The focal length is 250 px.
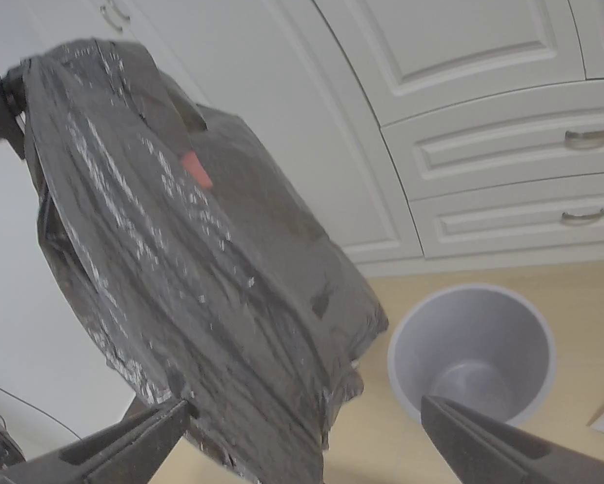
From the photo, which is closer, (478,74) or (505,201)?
(478,74)

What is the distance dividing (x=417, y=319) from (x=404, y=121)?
0.363m

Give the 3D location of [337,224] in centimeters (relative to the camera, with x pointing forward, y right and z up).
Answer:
(70.3, 10.0, 4.8)

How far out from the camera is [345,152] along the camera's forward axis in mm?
546

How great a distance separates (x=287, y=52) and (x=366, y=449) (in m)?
0.818

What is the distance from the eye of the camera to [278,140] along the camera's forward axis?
0.586 metres

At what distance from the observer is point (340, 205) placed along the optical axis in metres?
0.655

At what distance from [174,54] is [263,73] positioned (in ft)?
0.790

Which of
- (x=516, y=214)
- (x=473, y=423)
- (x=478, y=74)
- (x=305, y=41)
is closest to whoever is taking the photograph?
(x=473, y=423)

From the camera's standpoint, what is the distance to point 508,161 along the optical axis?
1.327 ft

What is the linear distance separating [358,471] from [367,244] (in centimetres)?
56.6

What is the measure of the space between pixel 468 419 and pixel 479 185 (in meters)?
0.542

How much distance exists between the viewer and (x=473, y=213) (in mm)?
513

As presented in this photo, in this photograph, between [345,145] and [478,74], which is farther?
[345,145]

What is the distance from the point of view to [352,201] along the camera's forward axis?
24.85 inches

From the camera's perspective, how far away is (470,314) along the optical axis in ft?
1.207

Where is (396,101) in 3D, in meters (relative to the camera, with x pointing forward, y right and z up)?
(0.431, 0.174, 0.263)

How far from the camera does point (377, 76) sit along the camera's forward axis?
0.413 metres

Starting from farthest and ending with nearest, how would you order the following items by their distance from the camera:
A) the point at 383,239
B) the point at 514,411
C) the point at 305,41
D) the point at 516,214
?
the point at 383,239 > the point at 516,214 > the point at 305,41 > the point at 514,411

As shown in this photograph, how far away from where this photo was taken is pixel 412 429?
1.339 feet

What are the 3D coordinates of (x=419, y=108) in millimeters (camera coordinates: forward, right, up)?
(422, 214, 250)

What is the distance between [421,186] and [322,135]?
240 millimetres

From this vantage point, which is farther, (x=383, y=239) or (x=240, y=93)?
(x=383, y=239)
